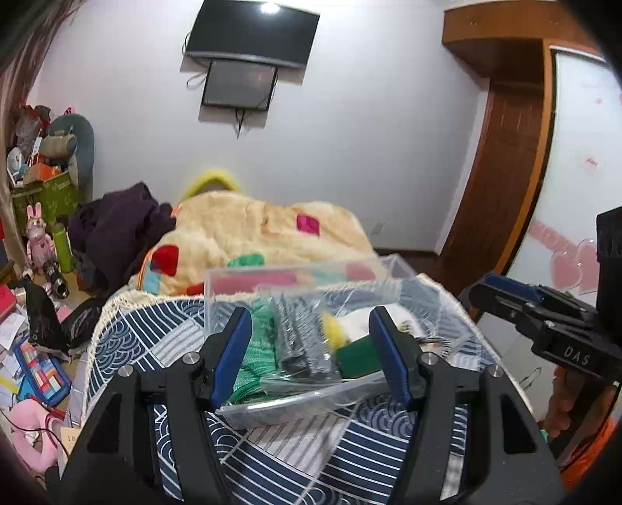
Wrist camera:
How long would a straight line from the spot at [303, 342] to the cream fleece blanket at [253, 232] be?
About 551 mm
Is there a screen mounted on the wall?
Yes
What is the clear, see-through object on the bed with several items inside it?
A plastic container
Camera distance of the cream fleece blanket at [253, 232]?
About 688 mm
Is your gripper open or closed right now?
Open
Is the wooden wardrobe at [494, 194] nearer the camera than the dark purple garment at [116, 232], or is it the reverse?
The dark purple garment
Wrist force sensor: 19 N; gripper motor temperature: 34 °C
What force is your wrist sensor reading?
19 N
